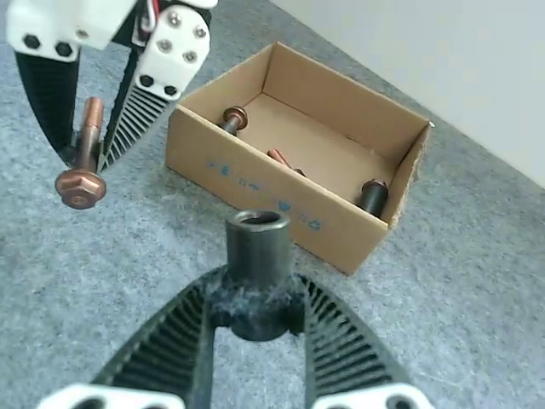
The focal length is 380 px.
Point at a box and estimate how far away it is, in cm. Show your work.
Pixel: (255, 183)
Edges: (202, 87), (404, 207)
Size in the image = √((404 - 202)² + (207 - 87)²) = 235 px
Actual size ≈ 15.7 cm
Distance = focal length · actual size / size in the image = 380 · 15.7 / 235 = 25.4 cm
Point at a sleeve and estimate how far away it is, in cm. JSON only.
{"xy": [256, 255], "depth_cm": 10.3}
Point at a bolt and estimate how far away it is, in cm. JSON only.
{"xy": [83, 163], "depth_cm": 18.1}
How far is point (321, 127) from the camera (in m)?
0.361
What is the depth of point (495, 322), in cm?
26.5
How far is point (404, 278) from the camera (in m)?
0.268
